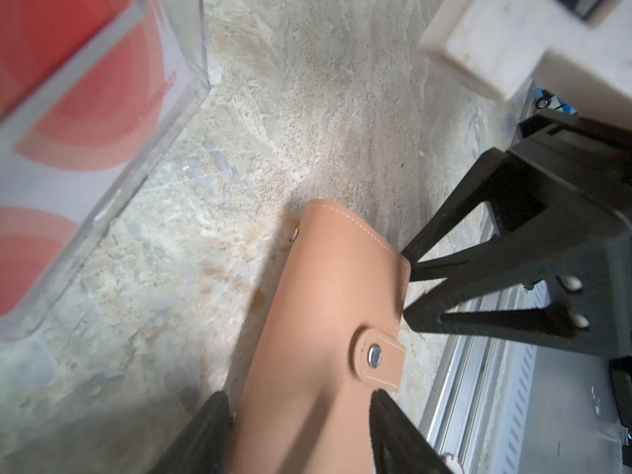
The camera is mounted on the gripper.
Query: distance camera pixel x=562, y=28
Result: Roughly 84 millimetres.
Query: How far is pixel x=241, y=283 to pixel x=500, y=388?
Result: They're about 240 millimetres apart.
Query: Of pixel x=500, y=388 and pixel x=343, y=356, is the latter farther from the camera? Answer yes or no.
Result: no
Query: Pixel x=86, y=370 further away than pixel x=241, y=283? Answer yes or no.
Result: no
